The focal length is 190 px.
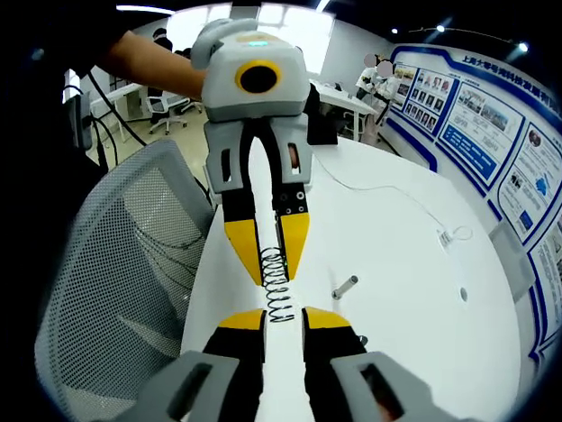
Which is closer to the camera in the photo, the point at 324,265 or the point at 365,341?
the point at 365,341

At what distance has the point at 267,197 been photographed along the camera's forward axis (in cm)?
39.2

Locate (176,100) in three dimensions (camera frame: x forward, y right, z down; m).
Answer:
(1.953, -1.410, -1.499)

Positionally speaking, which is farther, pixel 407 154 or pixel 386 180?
pixel 407 154

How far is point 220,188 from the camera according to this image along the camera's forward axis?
130mm

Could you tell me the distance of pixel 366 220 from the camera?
1.294 ft

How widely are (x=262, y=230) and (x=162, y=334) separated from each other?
0.242 meters

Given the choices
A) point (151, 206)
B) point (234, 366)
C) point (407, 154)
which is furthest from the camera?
point (407, 154)

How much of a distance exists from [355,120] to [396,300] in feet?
6.996

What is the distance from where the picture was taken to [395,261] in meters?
0.323

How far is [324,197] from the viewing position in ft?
1.392

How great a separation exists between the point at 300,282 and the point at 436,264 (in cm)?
35.4

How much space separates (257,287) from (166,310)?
5.84 inches

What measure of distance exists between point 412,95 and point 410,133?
781 mm

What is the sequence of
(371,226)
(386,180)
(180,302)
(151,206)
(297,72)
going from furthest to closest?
(386,180) → (371,226) → (180,302) → (151,206) → (297,72)

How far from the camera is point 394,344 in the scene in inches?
8.02

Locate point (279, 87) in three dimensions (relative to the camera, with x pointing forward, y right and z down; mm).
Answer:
(108, -1, -82)

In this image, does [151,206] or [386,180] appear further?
[386,180]

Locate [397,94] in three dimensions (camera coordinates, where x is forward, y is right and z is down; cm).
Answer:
(279.9, 235.4, -243.2)

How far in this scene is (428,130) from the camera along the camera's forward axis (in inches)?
82.39

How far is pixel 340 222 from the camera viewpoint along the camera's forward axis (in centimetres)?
37.5

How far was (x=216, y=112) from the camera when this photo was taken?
11.9cm

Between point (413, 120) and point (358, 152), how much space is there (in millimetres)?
3000
